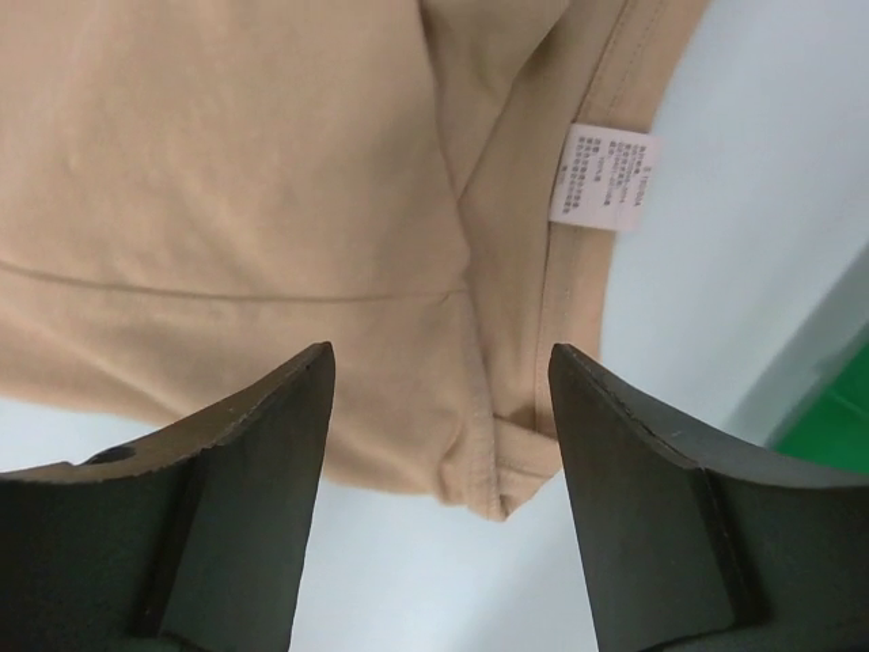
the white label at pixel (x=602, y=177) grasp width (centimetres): 3.1
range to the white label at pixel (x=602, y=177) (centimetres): 17.9
